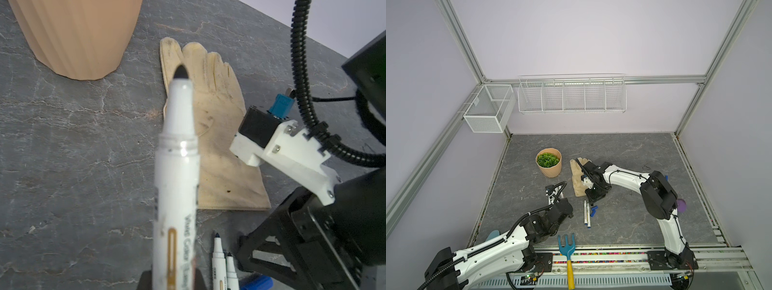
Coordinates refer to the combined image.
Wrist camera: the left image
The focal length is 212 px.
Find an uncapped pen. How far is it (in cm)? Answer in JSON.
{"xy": [175, 187], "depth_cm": 5.6}
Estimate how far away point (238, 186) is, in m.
0.27
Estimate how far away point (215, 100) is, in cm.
30.8
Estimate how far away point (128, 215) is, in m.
0.21
